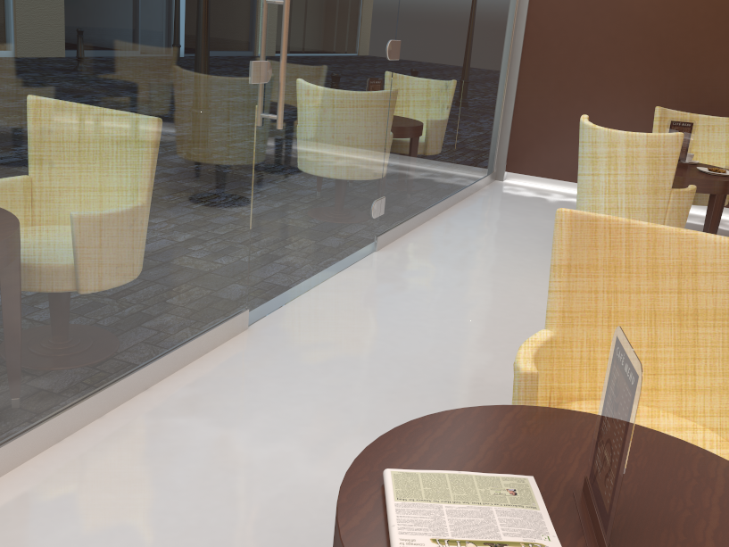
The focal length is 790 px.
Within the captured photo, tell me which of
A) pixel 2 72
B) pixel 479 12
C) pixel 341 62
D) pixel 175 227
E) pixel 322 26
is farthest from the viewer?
pixel 479 12

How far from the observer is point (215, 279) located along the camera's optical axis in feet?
11.3

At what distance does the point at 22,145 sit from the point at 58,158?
0.15m

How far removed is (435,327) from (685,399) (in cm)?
187

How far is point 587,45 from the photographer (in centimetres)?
751

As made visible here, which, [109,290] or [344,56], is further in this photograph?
[344,56]

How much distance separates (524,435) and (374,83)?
3.38m

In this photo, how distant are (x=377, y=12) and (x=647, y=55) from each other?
3.86m

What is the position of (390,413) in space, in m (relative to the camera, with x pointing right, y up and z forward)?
(0.10, -0.55, 3.11)

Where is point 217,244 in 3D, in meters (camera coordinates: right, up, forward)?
(-0.63, 0.12, 3.41)

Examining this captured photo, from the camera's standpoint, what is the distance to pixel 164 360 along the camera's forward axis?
10.5ft

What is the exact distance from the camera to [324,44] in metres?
3.96

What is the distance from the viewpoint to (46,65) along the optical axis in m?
2.34

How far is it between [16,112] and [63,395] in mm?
973

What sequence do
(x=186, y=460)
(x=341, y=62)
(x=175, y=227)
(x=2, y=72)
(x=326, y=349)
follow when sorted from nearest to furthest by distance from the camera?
1. (x=2, y=72)
2. (x=186, y=460)
3. (x=175, y=227)
4. (x=326, y=349)
5. (x=341, y=62)

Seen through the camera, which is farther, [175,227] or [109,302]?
[175,227]

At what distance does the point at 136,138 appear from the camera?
2774 mm

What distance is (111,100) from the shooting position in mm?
2623

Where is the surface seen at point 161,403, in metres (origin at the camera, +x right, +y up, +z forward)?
(-0.77, -0.49, 3.03)

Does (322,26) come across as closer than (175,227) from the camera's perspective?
No

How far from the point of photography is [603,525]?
1278 millimetres

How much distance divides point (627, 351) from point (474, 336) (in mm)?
2719

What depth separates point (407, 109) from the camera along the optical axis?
5277 mm
